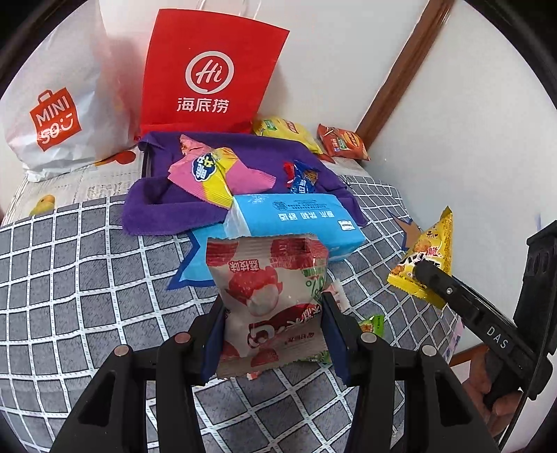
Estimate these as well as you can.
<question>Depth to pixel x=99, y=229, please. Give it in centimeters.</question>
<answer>I'd estimate 19.0 centimeters.</answer>
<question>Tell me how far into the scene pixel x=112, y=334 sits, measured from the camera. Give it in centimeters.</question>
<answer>Roughly 14.0 centimeters from the viewpoint.</answer>
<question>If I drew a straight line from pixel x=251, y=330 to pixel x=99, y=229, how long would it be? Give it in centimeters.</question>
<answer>About 22.8 centimeters, straight-line.</answer>
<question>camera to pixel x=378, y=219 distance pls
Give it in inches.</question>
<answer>Maybe 16.4 inches.</answer>
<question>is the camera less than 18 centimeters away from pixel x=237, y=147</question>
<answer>nope</answer>
